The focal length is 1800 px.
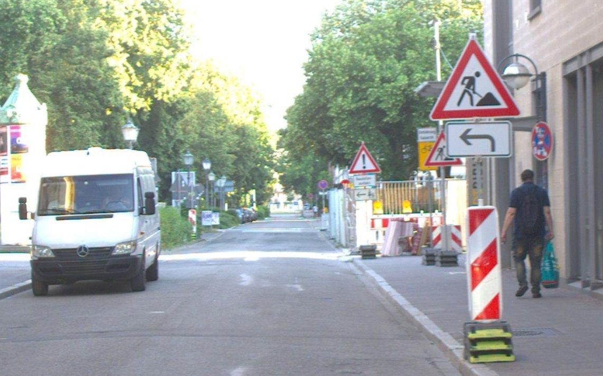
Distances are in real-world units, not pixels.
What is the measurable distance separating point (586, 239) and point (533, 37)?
6600 millimetres

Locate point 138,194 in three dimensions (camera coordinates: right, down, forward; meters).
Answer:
(-2.85, 0.10, 31.52)

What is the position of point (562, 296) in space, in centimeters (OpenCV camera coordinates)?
(369, 154, 2563)

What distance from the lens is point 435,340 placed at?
2035 centimetres

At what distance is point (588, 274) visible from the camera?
89.2 ft

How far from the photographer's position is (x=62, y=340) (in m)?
19.9

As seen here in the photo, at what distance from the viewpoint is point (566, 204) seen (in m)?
28.7

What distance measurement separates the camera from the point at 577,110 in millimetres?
27393

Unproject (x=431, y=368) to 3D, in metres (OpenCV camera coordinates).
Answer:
(1.21, 1.68, 16.90)

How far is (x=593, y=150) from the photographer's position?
89.1 ft

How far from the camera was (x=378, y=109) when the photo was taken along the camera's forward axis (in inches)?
3156

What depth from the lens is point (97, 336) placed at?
2047 centimetres

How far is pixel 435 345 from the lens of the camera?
759 inches

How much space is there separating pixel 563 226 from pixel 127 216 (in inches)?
320
